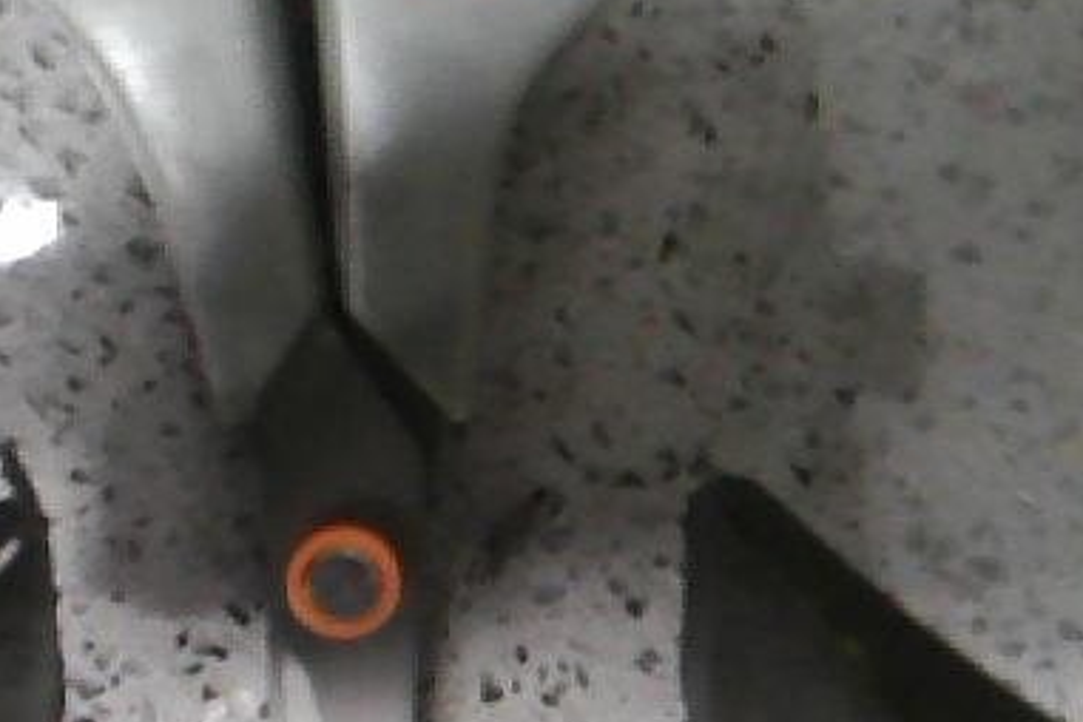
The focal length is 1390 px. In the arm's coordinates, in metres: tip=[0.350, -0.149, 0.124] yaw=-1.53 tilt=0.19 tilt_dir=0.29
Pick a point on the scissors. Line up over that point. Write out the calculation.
Scissors: at (316, 171)
Spot straight below the gripper: (380, 547)
Offset right in the image ≈ -0.005 m
Offset up in the image ≈ 0.034 m
Image right, in the arm's axes = (cos(yaw), sin(yaw)) = (cos(-1.53), sin(-1.53)) = (0.041, -0.999)
Image up, in the arm's axes = (-sin(yaw), cos(yaw)) = (0.999, 0.041)
Move = offset right × image right + offset up × image up = -0.005 × (0.041, -0.999) + 0.034 × (0.999, 0.041) = (0.034, 0.006) m
New position = tip + move = (0.350, -0.149) + (0.034, 0.006) = (0.384, -0.143) m
Length of the move = √(0.034² + 0.006²) = 0.035 m
Lined up already (within 0.02 m)? 0.035 ≥ 0.02, so no
